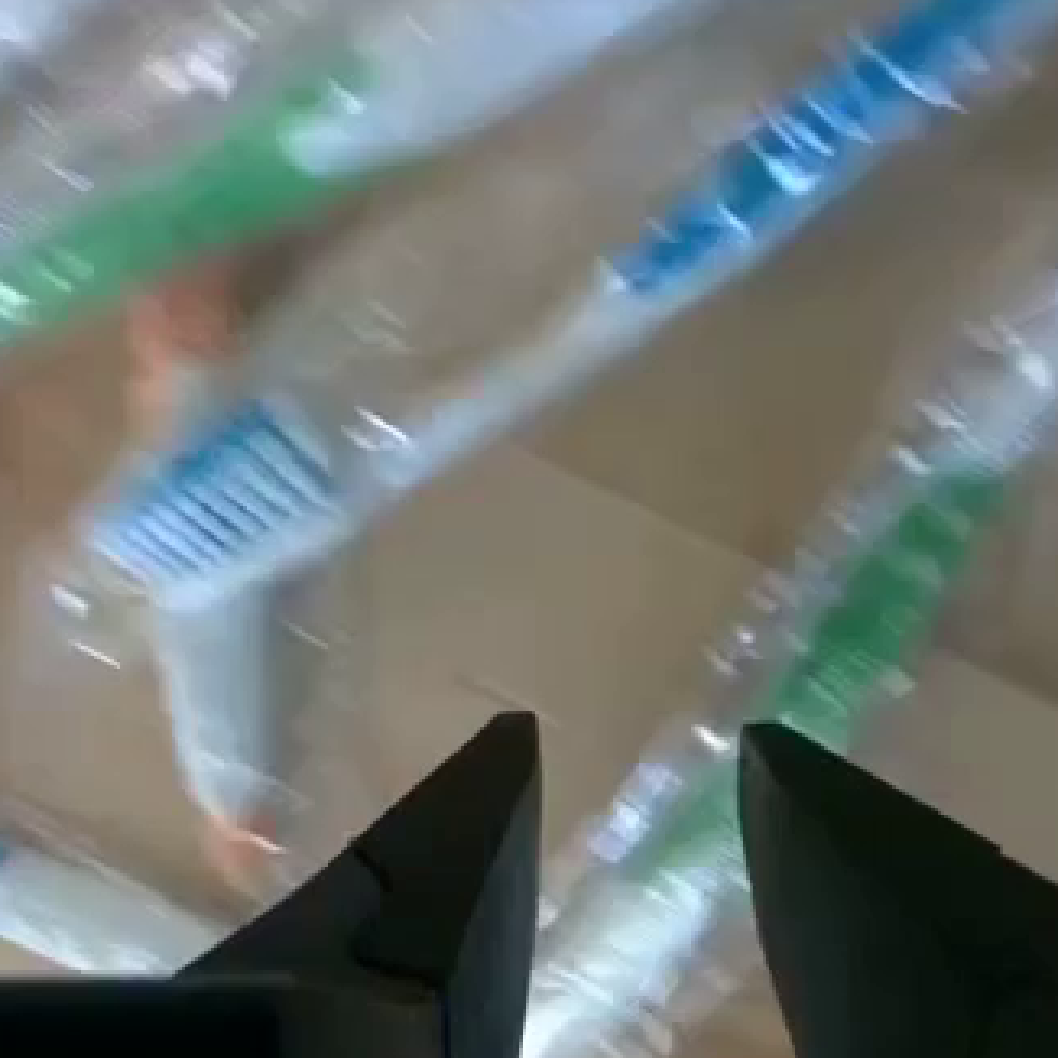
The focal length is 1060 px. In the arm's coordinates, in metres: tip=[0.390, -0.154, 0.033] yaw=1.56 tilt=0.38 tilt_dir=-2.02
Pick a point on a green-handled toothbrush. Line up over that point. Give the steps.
Green-handled toothbrush: at (829, 650)
Spot straight below the gripper: (675, 717)
Offset right in the image ≈ 0.017 m
Offset up in the image ≈ 0.009 m
Image right, in the arm's axes = (cos(yaw), sin(yaw)) = (cos(1.56), sin(1.56)) = (0.011, 1.000)
Image up, in the arm's axes = (-sin(yaw), cos(yaw)) = (-1.000, 0.011)
Move = offset right · image right + offset up · image up = 0.017 · (0.011, 1.000) + 0.009 · (-1.000, 0.011) = (-0.009, 0.017) m
Goal = tip + move = (0.390, -0.154) + (-0.009, 0.017) = (0.381, -0.137) m
Length of the move = √((-0.009)² + 0.017²) = 0.019 m
Lined up already (within 0.02 m)? 0.019 < 0.02, so yes
